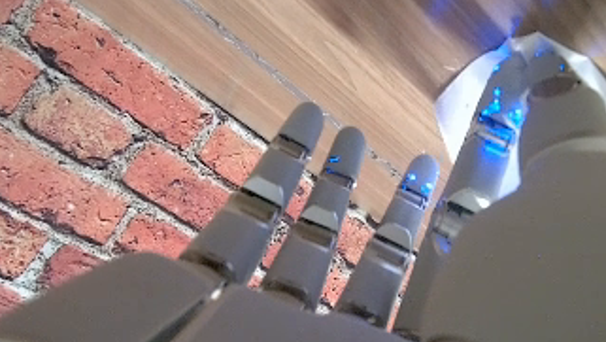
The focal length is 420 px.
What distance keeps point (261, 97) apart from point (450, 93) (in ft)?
0.813

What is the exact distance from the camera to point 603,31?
106 mm

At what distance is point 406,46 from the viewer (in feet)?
0.578

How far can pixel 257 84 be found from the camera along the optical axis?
37.0 centimetres

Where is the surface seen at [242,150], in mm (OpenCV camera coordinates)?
(-73, -23, 579)

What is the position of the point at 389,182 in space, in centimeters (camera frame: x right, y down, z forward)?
(8.4, 1.0, 39.3)

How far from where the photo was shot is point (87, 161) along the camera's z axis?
53.2 cm

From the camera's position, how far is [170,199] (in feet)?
1.826

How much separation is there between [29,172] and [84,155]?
5.2cm

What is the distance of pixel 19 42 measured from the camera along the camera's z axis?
1.684 ft

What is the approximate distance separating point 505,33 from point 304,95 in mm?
196

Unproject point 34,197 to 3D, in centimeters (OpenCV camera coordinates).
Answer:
(-28.0, 3.0, 51.9)

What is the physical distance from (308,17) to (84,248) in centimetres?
43.2

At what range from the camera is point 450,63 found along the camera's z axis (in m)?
0.166

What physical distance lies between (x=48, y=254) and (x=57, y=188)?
2.71 inches

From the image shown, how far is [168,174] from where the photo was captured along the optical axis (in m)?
0.555

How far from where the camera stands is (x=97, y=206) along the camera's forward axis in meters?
0.535
